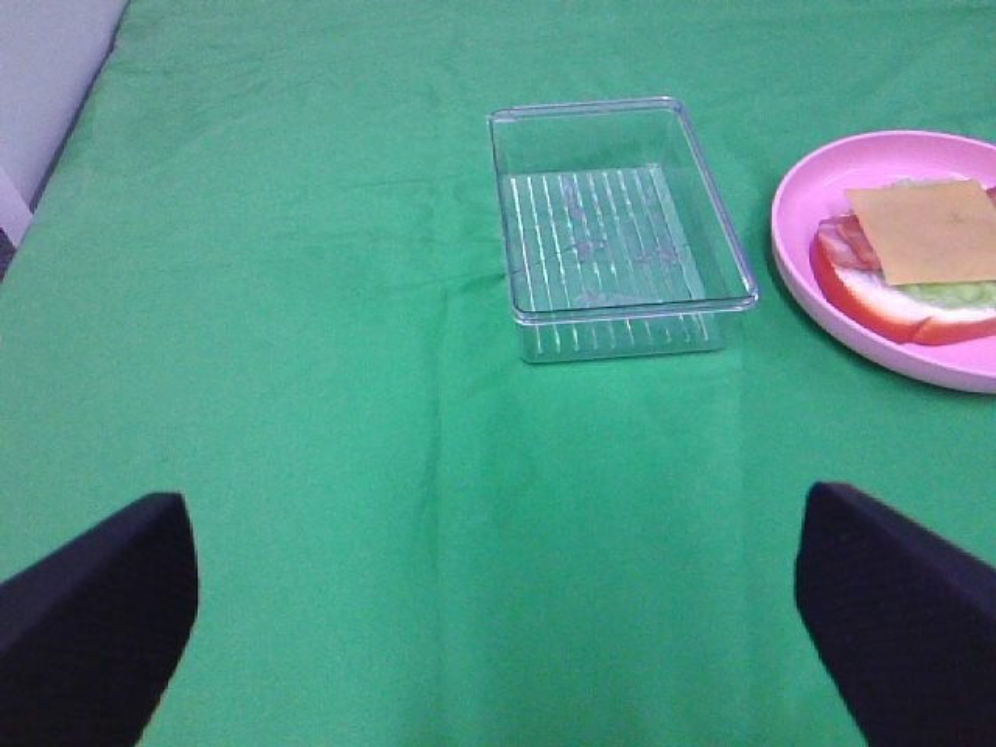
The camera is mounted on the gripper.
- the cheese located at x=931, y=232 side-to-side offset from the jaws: 26.9 centimeters to the right.
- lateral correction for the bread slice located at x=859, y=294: Right.
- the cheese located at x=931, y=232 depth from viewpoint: 46.9 centimeters.
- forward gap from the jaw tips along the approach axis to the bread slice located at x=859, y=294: 32.1 centimeters.
